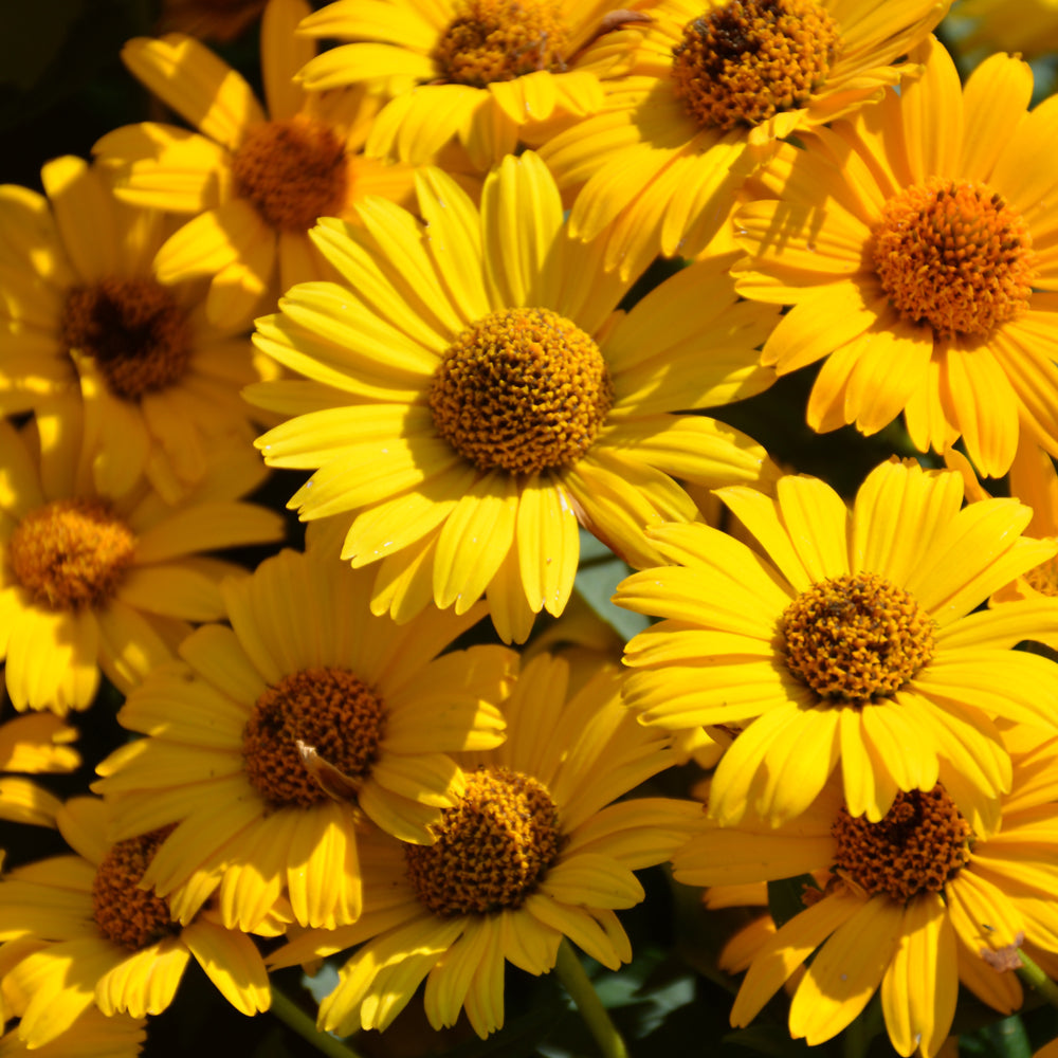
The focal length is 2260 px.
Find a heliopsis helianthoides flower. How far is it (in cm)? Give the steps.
Pixel: (500, 398)
Opposite edges: (251, 389), (767, 385)
Size in the image = sqrt((767 - 251)**2 + (389 - 385)**2) = 516 px
Actual size ~ 6.3 cm
Depth = focal length * actual size / size in the image = 2260 * 6.3 / 516 = 27.6 cm
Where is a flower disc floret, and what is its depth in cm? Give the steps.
Pixel: (522, 391)
Opposite edges: (431, 406), (608, 377)
Size in the image = sqrt((608 - 431)**2 + (406 - 377)**2) = 179 px
Actual size ~ 2.2 cm
Depth = focal length * actual size / size in the image = 2260 * 2.2 / 179 = 27.8 cm
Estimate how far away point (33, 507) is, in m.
0.326
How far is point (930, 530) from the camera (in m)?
0.264
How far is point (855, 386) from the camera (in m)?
0.267
